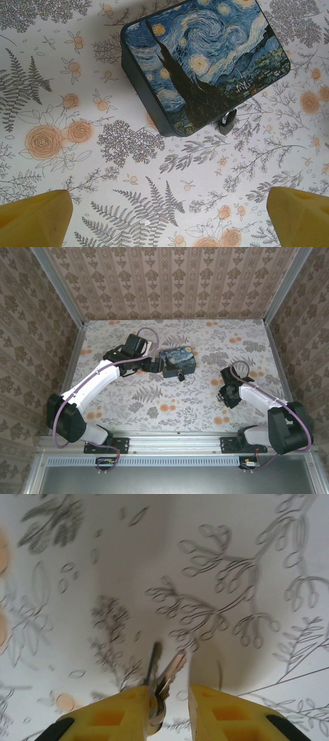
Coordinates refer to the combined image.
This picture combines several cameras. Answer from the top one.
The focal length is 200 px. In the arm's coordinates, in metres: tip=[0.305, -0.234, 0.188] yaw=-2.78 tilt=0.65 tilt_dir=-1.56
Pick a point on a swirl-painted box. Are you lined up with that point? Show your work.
Swirl-painted box: at (205, 61)
Going straight down, the gripper lands at: (134, 170)
Error right in the picture ≈ 0.066 m
Error up in the picture ≈ 0.117 m
Picture right, in the arm's axes = (cos(yaw), sin(yaw)) = (cos(-2.78), sin(-2.78)) = (-0.935, -0.354)
Picture up, in the arm's axes = (-sin(yaw), cos(yaw)) = (0.354, -0.935)
Move = error right × picture right + error up × picture up = 0.066 × (-0.935, -0.354) + 0.117 × (0.354, -0.935) = (-0.020, -0.133) m
Goal = tip + move = (0.305, -0.234) + (-0.020, -0.133) = (0.285, -0.367) m
Distance to move = √((-0.020)² + (-0.133)²) = 0.134 m
Lined up (within 0.02 m)? 0.134 ≥ 0.02, so no
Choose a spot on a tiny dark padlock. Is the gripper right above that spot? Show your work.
Tiny dark padlock: at (227, 122)
Going straight down, the gripper lands at: (134, 170)
Error right in the picture ≈ 0.117 m
Error up in the picture ≈ 0.061 m
Picture right, in the arm's axes = (cos(yaw), sin(yaw)) = (cos(-2.78), sin(-2.78)) = (-0.935, -0.354)
Picture up, in the arm's axes = (-sin(yaw), cos(yaw)) = (0.354, -0.935)
Move = error right × picture right + error up × picture up = 0.117 × (-0.935, -0.354) + 0.061 × (0.354, -0.935) = (-0.088, -0.098) m
Goal = tip + move = (0.305, -0.234) + (-0.088, -0.098) = (0.217, -0.332) m
Distance to move = √((-0.088)² + (-0.098)²) = 0.132 m
Lined up (within 0.02 m)? 0.132 ≥ 0.02, so no
